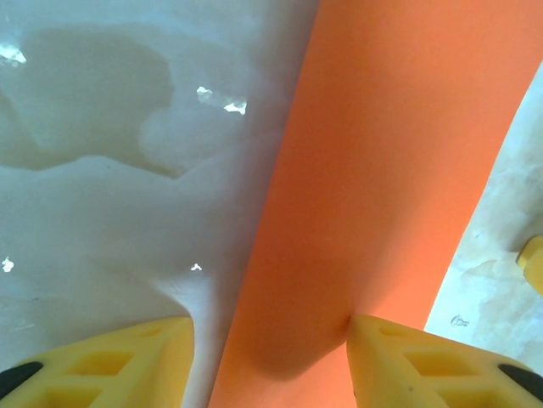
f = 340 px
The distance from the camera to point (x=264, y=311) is 0.092 m.
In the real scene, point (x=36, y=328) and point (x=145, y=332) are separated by 0.024 m, point to point.
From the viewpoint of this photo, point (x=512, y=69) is 0.094 m away.
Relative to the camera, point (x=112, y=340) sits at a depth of 0.073 m.
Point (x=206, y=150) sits 0.074 m from the camera.
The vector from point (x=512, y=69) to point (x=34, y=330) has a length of 0.142 m.
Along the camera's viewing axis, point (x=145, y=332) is 0.077 m out.
